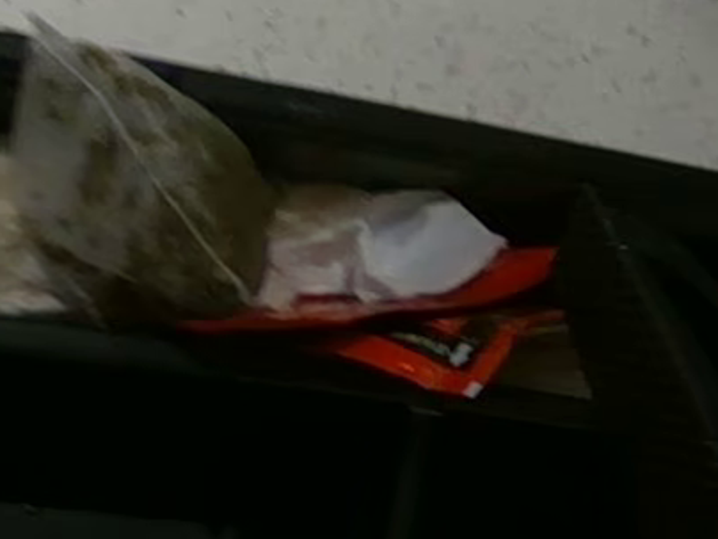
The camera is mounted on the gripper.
Depth estimate for the spot at pixel (x=459, y=246), please. Answer in cm.

16.9 cm.

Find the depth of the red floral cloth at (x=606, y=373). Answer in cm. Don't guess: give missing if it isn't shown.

missing

Locate a translucent tea bag with one point. Don't guess: give missing if it isn't shown.

(x=119, y=187)

